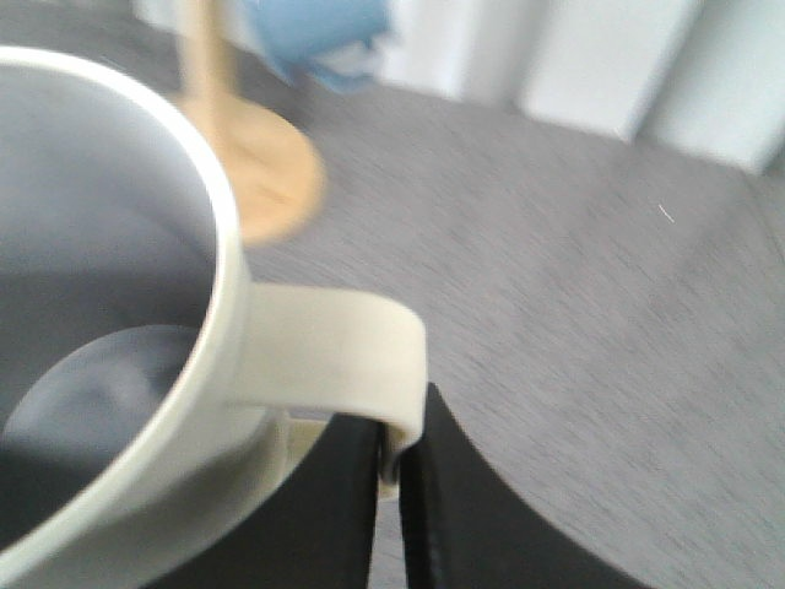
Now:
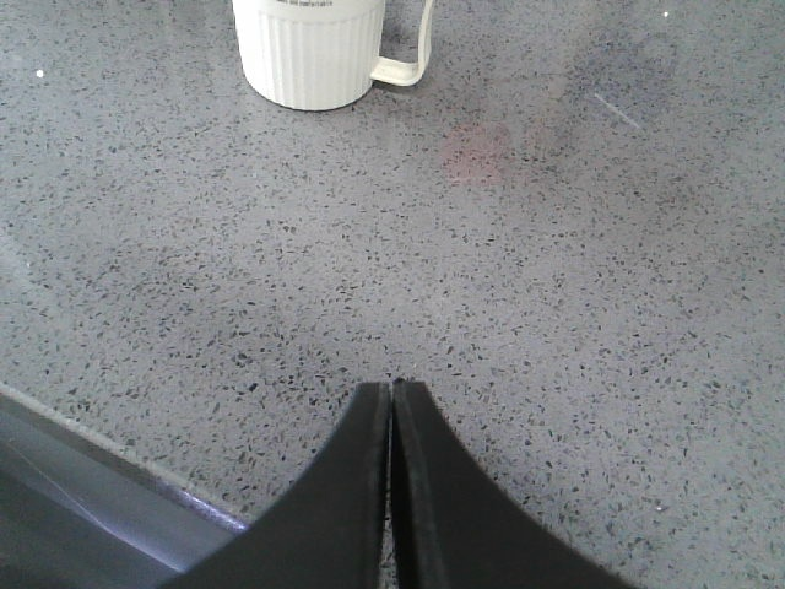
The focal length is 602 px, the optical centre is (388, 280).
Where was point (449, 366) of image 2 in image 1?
out of view
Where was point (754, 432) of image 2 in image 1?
out of view
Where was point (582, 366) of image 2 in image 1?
out of view
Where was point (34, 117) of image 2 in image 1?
out of view
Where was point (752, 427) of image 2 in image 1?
out of view
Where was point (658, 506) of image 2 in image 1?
out of view
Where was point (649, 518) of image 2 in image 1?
out of view
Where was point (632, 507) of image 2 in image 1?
out of view
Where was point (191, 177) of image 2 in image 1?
out of view
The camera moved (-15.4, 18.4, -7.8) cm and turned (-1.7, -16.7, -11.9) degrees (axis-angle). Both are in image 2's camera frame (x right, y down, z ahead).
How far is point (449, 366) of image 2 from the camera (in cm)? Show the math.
Match in image 1: out of view, so can't triangulate
Estimated depth ≈ 24.7 cm
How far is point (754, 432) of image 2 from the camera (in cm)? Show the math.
Match in image 1: out of view, so can't triangulate
Estimated depth ≈ 24.3 cm
